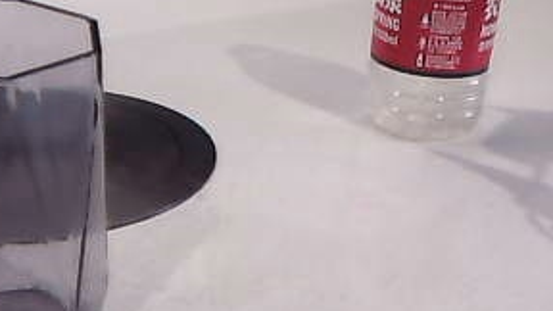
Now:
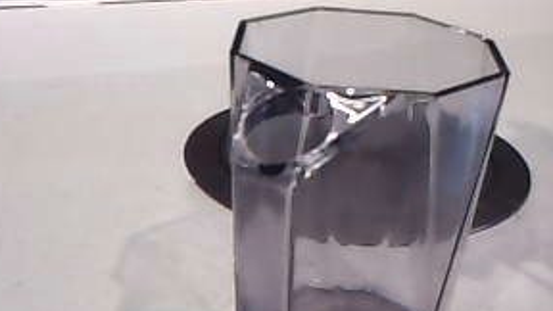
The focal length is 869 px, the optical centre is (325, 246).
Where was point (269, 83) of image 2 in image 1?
out of view
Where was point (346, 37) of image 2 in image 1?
out of view
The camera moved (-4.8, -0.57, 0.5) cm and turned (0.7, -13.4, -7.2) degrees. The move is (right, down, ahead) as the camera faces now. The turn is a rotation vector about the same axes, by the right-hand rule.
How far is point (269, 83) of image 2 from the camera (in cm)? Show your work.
In image 1: out of view, so can't triangulate
Depth by eye ≈ 22.4 cm
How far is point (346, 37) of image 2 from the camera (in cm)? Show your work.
In image 1: out of view, so can't triangulate
Depth by eye ≈ 28.4 cm
